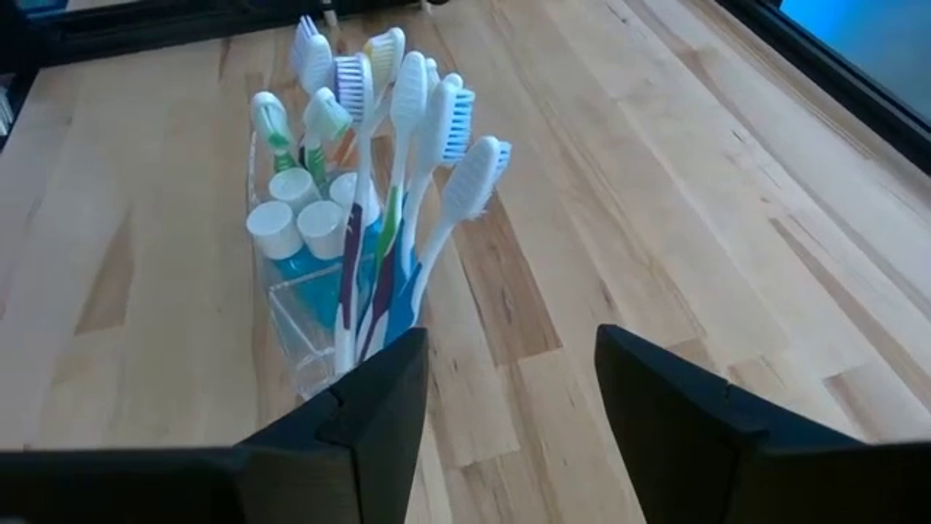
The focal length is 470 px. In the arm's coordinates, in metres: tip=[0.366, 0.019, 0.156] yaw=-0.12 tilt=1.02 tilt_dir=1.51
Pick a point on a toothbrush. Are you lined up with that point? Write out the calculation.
Toothbrush: pixel (269, 115)
Going straight down, the gripper lands at: (525, 493)
Offset right in the picture ≈ -0.089 m
Offset up in the picture ≈ 0.101 m
Picture right, in the arm's axes = (cos(yaw), sin(yaw)) = (cos(-0.12), sin(-0.12)) = (0.993, -0.120)
Picture up, in the arm's axes = (-sin(yaw), cos(yaw)) = (0.120, 0.993)
Move = offset right × picture right + offset up × picture up = -0.089 × (0.993, -0.120) + 0.101 × (0.120, 0.993) = (-0.076, 0.111) m
Target = tip + move = (0.366, 0.019) + (-0.076, 0.111) = (0.290, 0.130) m
Distance to move = √((-0.076)² + 0.111²) = 0.135 m
Lined up (within 0.02 m)? 0.135 ≥ 0.02, so no
